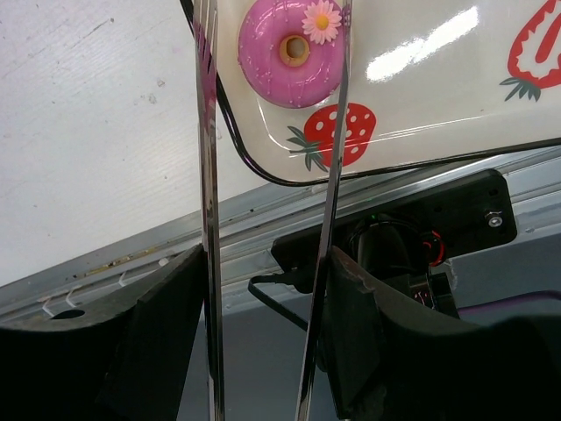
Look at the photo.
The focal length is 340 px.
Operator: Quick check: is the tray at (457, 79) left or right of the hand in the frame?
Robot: right
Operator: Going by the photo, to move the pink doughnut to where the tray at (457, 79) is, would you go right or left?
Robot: right
